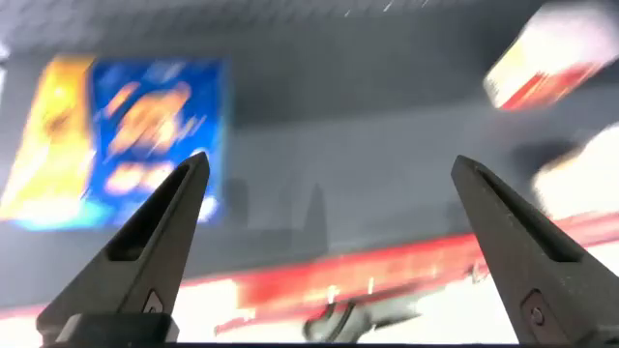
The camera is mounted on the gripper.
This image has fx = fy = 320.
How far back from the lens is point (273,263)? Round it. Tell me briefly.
Looks like 0.29 m.
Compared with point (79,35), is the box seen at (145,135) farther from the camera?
No
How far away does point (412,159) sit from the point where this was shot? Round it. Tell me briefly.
I'd say 0.33 m.
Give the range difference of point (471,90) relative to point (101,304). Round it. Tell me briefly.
By about 0.30 m.
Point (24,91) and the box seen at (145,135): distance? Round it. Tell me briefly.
Around 0.20 m, point to point.
